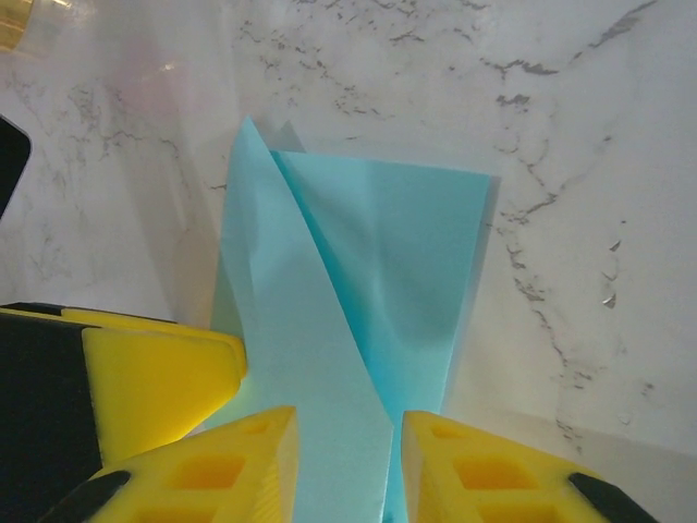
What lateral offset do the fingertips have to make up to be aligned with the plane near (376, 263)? right 0.6 cm
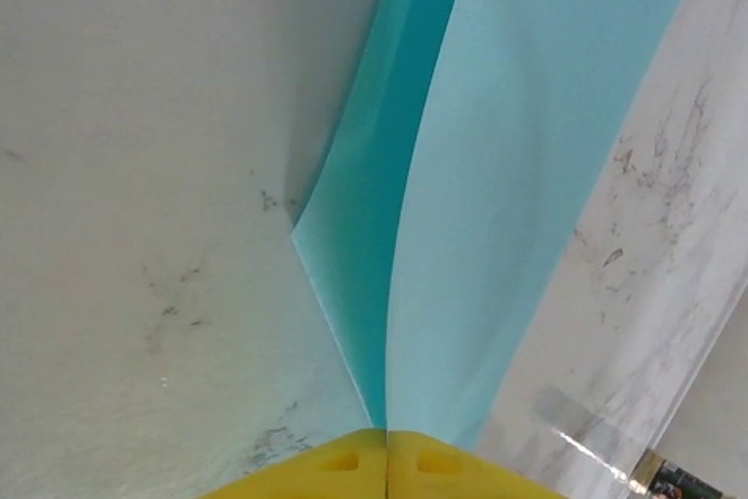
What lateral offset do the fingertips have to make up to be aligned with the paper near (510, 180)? right 2.5 cm
